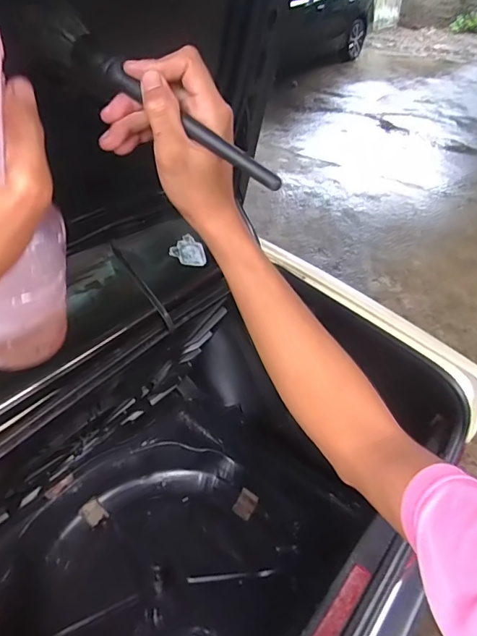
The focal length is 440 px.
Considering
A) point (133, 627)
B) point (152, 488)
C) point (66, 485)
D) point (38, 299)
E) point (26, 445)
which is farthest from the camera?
point (152, 488)

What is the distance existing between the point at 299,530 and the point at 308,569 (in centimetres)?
9.2

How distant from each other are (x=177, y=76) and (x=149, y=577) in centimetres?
125.2

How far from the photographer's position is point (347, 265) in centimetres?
276.7

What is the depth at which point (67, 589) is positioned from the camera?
117.2 centimetres

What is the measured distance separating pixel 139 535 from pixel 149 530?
0.100 feet

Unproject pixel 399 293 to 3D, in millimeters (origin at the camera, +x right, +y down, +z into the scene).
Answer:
(848, -132, 2337)

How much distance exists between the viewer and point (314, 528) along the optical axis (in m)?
1.165

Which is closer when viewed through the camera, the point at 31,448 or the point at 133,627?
the point at 31,448

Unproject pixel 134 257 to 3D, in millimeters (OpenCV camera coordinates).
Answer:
(-207, -119, 862)

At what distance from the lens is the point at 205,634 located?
1.076 m

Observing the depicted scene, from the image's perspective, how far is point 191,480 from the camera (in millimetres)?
1343

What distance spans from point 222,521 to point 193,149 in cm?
119.7

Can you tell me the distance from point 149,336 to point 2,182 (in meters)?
0.540

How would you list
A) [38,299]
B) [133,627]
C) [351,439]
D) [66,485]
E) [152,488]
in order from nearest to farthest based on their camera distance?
[38,299] → [351,439] → [133,627] → [66,485] → [152,488]

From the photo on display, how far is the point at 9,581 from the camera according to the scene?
3.461 ft

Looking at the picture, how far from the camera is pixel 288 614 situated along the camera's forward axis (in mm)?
1073

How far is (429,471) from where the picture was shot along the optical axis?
32.8 cm

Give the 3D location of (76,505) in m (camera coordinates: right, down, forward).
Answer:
(-0.465, 0.537, 1.282)

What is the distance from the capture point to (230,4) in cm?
62.5

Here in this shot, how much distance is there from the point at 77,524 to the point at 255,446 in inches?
21.42

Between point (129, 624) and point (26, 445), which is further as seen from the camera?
point (129, 624)

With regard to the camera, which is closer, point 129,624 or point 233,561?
point 129,624
